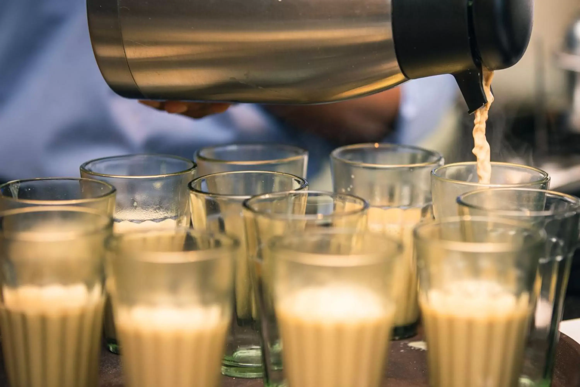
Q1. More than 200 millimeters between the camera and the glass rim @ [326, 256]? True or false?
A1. True.

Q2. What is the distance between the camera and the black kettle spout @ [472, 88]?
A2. 586 millimeters.

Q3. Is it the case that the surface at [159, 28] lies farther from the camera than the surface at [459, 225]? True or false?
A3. True.

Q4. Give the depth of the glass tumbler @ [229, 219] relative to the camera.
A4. 564 millimeters.

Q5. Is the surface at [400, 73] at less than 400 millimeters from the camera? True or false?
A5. False.

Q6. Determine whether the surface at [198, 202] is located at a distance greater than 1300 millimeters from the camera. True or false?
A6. False.

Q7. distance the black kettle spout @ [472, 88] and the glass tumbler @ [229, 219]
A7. 149 millimeters.

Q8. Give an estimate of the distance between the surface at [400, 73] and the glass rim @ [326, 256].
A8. 152 millimeters.

